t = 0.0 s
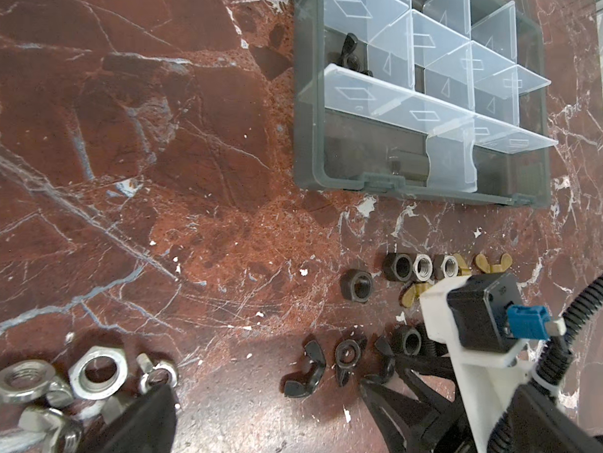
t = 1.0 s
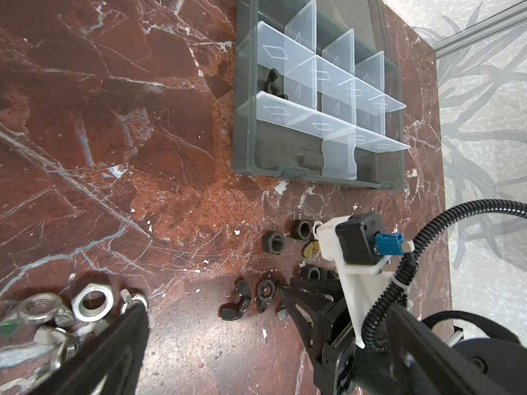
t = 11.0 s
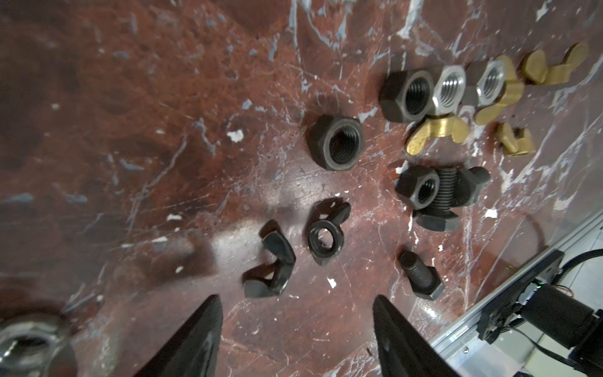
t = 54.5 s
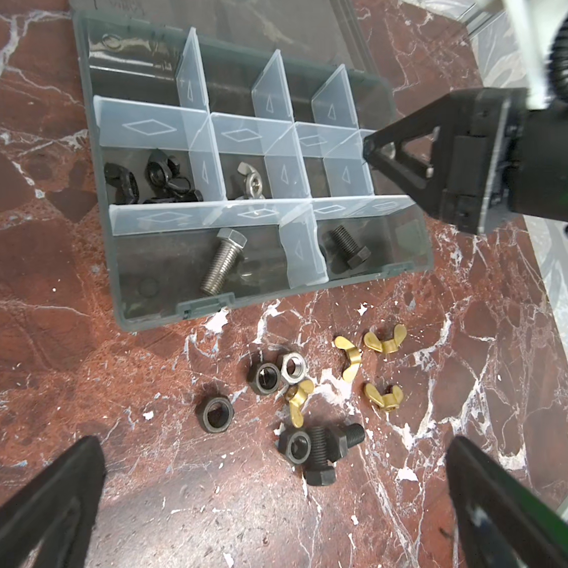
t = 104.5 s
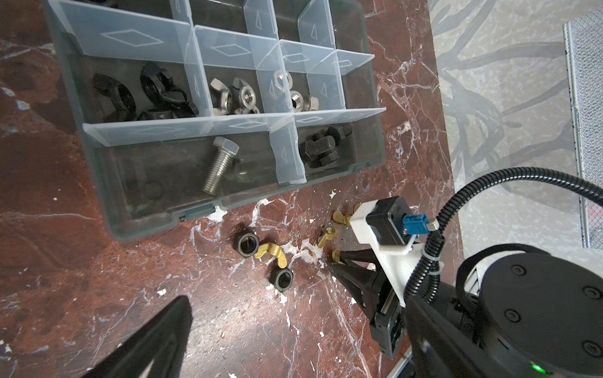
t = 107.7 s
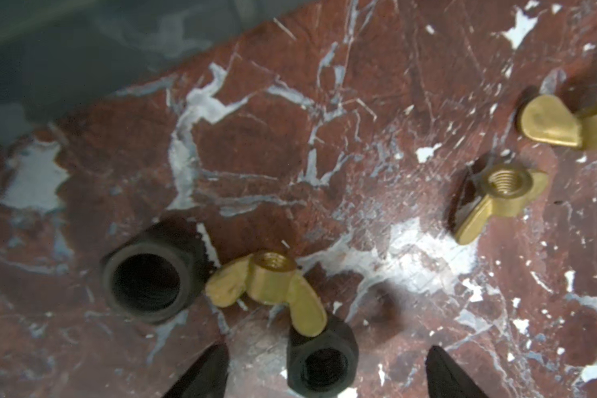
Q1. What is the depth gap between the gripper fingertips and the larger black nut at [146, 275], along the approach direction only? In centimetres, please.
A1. 0.6 centimeters

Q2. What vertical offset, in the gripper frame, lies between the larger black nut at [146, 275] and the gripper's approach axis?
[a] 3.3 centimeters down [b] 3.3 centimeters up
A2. b

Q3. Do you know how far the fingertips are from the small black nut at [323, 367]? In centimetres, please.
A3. 0.3 centimeters

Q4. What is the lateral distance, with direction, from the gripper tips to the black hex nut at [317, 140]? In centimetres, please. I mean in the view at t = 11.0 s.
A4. 0.9 centimeters to the right

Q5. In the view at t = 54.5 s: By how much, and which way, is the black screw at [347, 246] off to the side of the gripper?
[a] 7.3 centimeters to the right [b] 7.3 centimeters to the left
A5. a

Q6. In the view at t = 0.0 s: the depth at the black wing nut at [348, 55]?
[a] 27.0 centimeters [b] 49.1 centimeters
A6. a

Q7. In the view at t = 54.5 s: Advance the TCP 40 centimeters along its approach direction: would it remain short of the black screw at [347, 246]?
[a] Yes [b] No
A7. b

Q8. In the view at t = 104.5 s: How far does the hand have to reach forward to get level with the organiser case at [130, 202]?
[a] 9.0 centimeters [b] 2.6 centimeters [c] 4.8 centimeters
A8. a

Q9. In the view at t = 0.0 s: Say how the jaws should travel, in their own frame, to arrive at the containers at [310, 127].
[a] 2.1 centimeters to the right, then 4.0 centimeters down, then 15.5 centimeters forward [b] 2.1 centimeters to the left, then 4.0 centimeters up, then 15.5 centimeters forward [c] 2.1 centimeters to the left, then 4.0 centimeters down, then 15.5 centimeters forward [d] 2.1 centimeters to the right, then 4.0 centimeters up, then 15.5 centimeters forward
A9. b

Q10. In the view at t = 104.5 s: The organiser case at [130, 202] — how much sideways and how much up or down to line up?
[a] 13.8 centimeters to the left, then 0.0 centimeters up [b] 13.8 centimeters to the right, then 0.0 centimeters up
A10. a

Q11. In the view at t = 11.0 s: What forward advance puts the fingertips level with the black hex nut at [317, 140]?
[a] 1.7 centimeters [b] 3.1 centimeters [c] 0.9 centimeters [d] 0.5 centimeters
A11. b

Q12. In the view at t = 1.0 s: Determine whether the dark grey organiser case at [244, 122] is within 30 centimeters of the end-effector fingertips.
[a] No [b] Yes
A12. b

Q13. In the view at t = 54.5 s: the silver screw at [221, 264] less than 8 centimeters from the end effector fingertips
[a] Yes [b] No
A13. b

